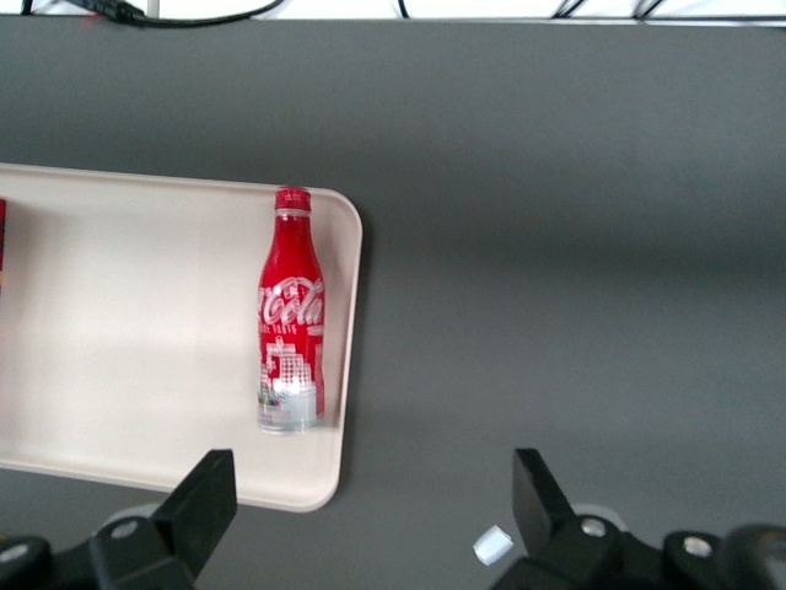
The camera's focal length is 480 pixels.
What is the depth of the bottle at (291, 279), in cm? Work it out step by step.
Physical span ≈ 18.9 cm
Edges: (291, 187), (291, 430)
Apparent span = 430 − 187 = 243 px
Depth = focal length × physical span / apparent span = 480 × 18.9 / 243 = 37.3 cm
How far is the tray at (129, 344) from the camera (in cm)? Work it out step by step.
Physical span ≈ 27.1 cm
Edges: (158, 489), (182, 180)
Apparent span = √((182 − 158)² + (489 − 180)²) = 310 px
Depth = focal length × physical span / apparent span = 480 × 27.1 / 310 = 42.0 cm
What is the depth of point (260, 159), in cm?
41.0
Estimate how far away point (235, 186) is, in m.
0.406
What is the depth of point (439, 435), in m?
0.394
